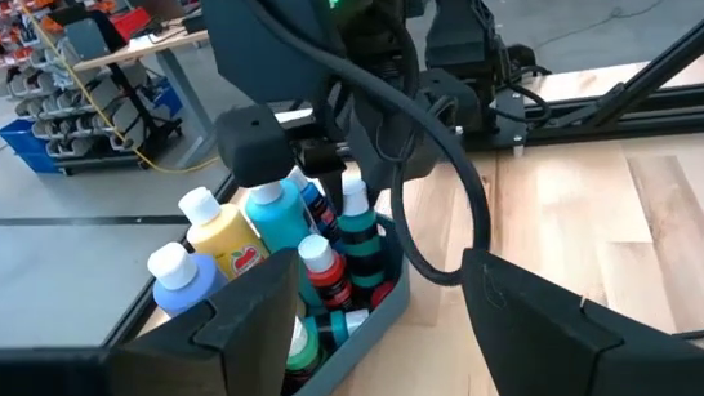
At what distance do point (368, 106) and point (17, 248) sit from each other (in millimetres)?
3049

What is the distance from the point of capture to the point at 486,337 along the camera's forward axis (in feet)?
0.304

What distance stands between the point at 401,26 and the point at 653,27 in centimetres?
291.9

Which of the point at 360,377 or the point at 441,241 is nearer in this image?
the point at 360,377

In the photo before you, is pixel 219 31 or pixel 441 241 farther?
pixel 441 241

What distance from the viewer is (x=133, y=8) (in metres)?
2.389

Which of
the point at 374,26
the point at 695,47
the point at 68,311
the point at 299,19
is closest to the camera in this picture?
the point at 299,19

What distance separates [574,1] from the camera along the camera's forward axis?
9.859 ft

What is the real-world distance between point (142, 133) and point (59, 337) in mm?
1456

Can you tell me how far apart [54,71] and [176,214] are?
1.182 meters

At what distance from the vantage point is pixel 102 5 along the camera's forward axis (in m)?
2.363

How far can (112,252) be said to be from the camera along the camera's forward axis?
7.125 ft

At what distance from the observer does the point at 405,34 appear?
246mm

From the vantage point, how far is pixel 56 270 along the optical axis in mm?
2178

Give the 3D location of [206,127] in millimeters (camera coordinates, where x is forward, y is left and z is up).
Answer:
(2871, 1006, 492)

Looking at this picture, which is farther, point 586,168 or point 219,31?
point 586,168

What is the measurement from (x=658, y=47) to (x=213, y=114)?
9.132 feet

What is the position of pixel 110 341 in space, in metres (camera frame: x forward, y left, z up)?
(0.458, 0.270, -0.160)

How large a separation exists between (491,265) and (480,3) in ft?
1.446

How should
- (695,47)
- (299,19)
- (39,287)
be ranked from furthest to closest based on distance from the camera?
(39,287), (695,47), (299,19)

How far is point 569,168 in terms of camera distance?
482mm

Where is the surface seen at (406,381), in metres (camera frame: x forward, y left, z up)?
(0.346, -0.045, -0.152)

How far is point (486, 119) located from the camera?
0.530 meters
